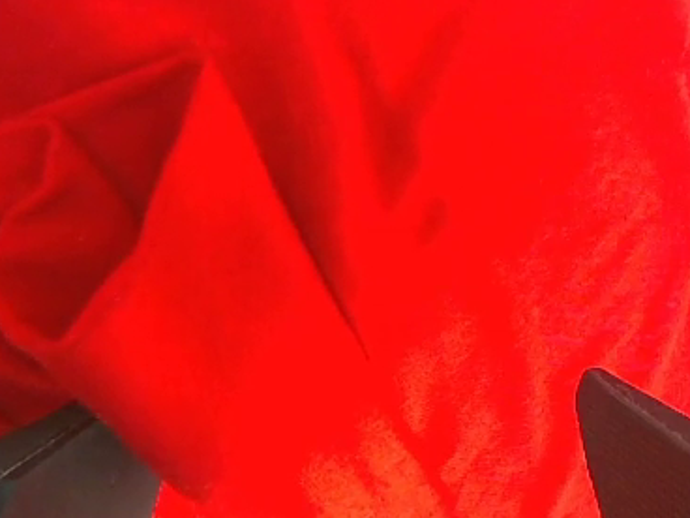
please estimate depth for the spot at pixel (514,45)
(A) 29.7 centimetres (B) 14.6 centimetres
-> B
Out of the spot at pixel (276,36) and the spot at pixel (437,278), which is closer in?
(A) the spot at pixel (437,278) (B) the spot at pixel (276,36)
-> B
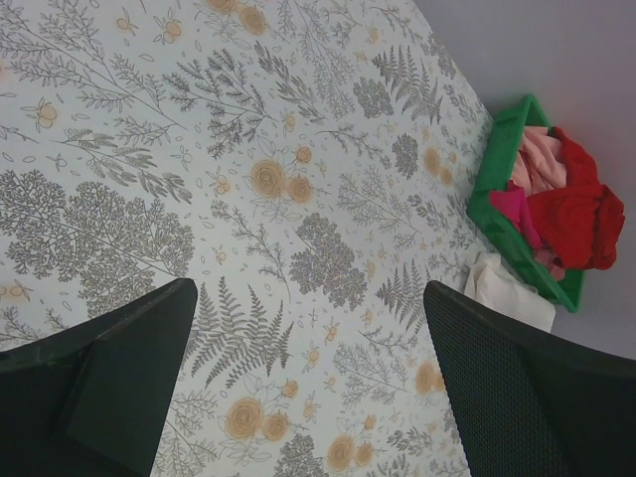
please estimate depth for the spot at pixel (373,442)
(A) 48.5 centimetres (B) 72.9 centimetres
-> A
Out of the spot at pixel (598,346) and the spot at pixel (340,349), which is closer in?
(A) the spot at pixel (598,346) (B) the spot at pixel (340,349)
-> B
